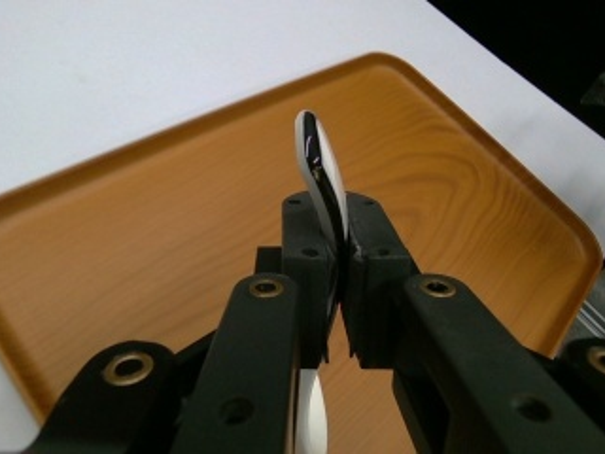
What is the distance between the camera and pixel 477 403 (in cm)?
4.9

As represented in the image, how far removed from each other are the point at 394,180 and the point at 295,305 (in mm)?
258

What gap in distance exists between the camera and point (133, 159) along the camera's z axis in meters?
0.25

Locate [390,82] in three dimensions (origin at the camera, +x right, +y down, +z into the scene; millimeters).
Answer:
(82, -136, 384)

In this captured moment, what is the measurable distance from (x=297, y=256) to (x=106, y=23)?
0.31m

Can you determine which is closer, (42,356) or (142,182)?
(42,356)

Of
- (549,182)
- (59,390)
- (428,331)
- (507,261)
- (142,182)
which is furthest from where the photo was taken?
(549,182)

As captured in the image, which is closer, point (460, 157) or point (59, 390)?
point (59, 390)

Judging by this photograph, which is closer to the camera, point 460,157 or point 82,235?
point 82,235

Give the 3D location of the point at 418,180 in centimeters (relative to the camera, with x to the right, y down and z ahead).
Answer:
(9.1, -3.6, 32.3)

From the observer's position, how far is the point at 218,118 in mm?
280

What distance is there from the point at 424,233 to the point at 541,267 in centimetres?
10.5

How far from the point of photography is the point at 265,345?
0.06m

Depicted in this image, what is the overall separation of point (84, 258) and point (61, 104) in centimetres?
11.4

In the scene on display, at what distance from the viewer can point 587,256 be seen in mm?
340

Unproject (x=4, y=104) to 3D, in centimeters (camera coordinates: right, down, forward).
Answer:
(-18.2, -7.5, 24.8)

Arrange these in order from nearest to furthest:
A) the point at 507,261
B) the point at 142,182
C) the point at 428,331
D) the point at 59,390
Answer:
the point at 428,331, the point at 59,390, the point at 142,182, the point at 507,261

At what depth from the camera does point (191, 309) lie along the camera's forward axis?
0.702 feet

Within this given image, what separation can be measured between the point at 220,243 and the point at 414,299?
181 millimetres

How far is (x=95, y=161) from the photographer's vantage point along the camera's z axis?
0.762 feet

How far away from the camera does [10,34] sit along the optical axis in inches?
10.88

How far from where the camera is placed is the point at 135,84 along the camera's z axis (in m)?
0.29

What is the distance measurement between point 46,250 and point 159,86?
5.71 inches
